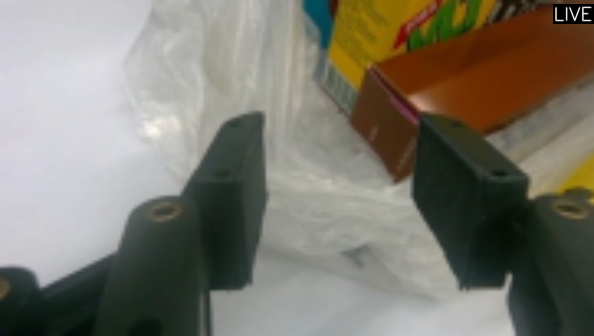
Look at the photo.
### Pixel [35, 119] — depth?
around 19.5 centimeters

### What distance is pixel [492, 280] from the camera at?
around 8.1 centimeters

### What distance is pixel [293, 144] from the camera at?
around 19.2 centimeters

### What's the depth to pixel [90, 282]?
around 6.9 centimeters

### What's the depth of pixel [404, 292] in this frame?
around 16.0 centimeters

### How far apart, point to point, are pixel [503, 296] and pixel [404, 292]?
around 4.5 centimeters

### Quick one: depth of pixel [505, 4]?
around 21.4 centimeters

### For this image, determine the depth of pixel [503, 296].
around 16.6 centimeters

